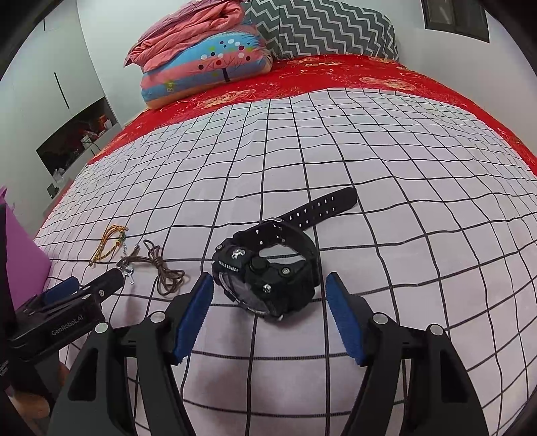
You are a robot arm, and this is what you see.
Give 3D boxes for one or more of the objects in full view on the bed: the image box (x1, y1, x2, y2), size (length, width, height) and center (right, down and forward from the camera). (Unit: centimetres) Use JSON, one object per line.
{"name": "black wristwatch", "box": [212, 187, 357, 320], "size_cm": [12.8, 6.6, 4.7], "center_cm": [1.7, 0.4, 14.3]}

